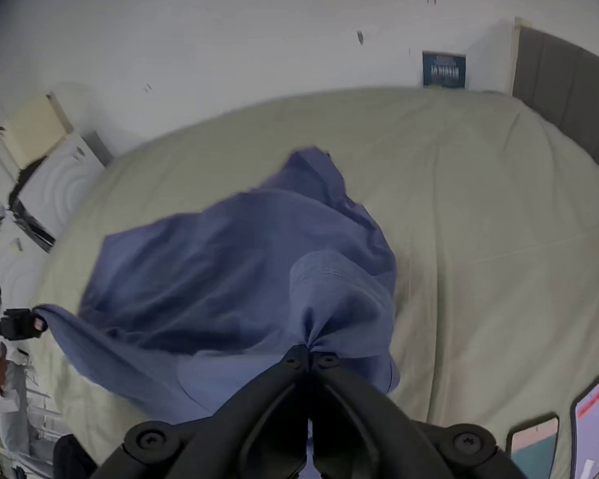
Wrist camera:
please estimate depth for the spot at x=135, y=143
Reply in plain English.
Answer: The estimated depth of the spot at x=135, y=143 from the camera is 1.099 m.
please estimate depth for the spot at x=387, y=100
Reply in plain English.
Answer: The estimated depth of the spot at x=387, y=100 from the camera is 0.546 m.
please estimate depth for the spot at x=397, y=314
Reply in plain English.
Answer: The estimated depth of the spot at x=397, y=314 from the camera is 0.219 m.
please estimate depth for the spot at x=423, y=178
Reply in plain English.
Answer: The estimated depth of the spot at x=423, y=178 from the camera is 0.318 m.
